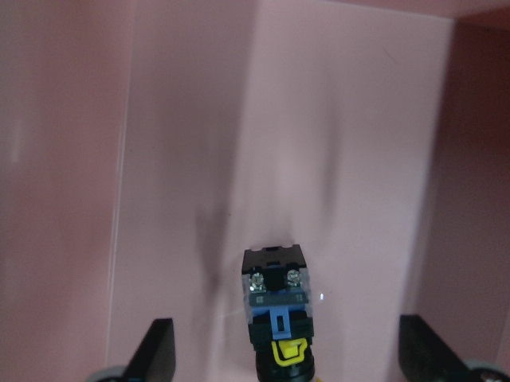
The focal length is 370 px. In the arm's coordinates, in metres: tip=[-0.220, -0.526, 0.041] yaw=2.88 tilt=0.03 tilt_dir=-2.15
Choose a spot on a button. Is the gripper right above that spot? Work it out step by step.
Button: pixel (275, 306)
Spot straight below the gripper: (283, 323)
Gap right in the image ~ -0.003 m
Gap up in the image ~ 0.007 m
Image right, in the arm's axes = (cos(yaw), sin(yaw)) = (cos(2.88), sin(2.88)) = (-0.966, 0.259)
Image up, in the arm's axes = (-sin(yaw), cos(yaw)) = (-0.259, -0.966)
Move = gap right * image right + gap up * image up = -0.003 * (-0.966, 0.259) + 0.007 * (-0.259, -0.966) = (0.001, -0.008) m
Target = tip + move = (-0.220, -0.526) + (0.001, -0.008) = (-0.219, -0.534) m
Length of the move = sqrt(0.001**2 + (-0.008)**2) = 0.008 m
Lined up (within 0.02 m)? 0.008 < 0.02, so yes
